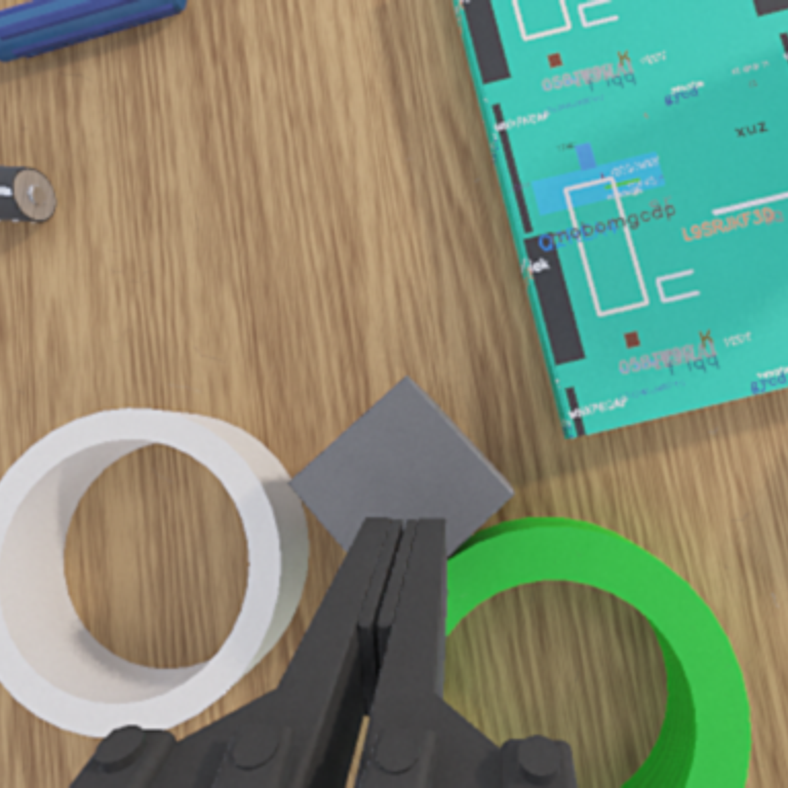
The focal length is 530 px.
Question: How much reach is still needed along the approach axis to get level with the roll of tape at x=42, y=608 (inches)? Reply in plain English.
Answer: Along the gripper's pointing direction, the roll of tape at x=42, y=608 lies ahead of the fingertips by 1.6 in.

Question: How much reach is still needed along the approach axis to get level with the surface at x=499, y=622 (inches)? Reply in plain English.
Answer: Along the gripper's pointing direction, the surface at x=499, y=622 lies ahead of the fingertips by 1.9 in.

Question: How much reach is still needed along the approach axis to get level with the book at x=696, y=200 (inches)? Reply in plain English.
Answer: Along the gripper's pointing direction, the book at x=696, y=200 lies ahead of the fingertips by 3.5 in.

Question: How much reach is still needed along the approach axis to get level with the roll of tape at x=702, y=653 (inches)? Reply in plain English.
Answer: Along the gripper's pointing direction, the roll of tape at x=702, y=653 lies ahead of the fingertips by 1.0 in.

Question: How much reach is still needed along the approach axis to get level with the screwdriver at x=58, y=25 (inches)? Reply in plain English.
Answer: Along the gripper's pointing direction, the screwdriver at x=58, y=25 lies ahead of the fingertips by 4.7 in.

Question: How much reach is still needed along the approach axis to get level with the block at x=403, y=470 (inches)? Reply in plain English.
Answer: Along the gripper's pointing direction, the block at x=403, y=470 lies ahead of the fingertips by 1.1 in.

